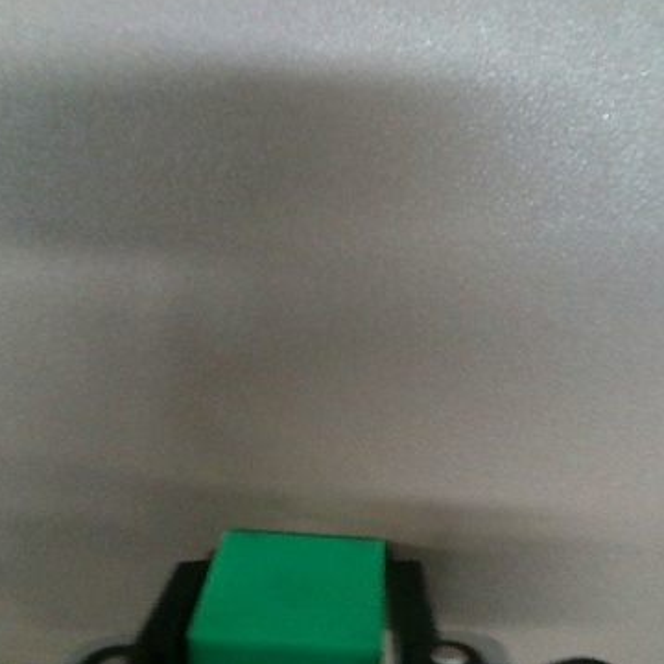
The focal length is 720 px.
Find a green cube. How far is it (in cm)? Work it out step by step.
Position in the image: (286, 640)
Endpoints: (189, 653), (382, 653)
Span in pixels = 382 - 189 = 193 px
True span ≈ 3.4 cm
Depth = focal length × true span / span in pixels = 720 × 3.4 / 193 = 12.7 cm
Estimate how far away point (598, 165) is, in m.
0.134
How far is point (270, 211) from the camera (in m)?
0.139
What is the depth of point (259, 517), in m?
0.159
